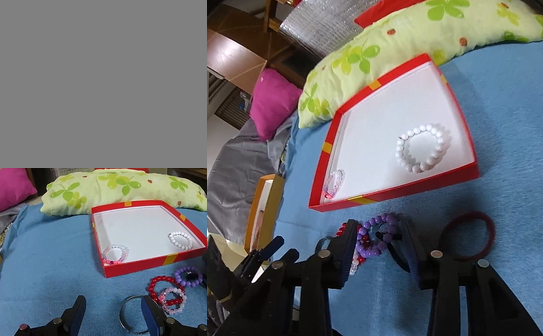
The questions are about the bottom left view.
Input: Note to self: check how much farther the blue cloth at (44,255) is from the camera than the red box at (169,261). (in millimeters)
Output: 80
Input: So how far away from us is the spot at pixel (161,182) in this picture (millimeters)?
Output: 369
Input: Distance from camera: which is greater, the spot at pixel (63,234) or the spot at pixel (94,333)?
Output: spot at pixel (63,234)
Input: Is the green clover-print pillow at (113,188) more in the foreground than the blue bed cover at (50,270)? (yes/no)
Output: no
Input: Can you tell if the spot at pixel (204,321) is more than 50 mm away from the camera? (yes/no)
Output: yes
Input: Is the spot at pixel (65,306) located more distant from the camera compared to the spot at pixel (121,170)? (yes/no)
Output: no
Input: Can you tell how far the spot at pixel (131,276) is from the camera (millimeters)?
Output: 205
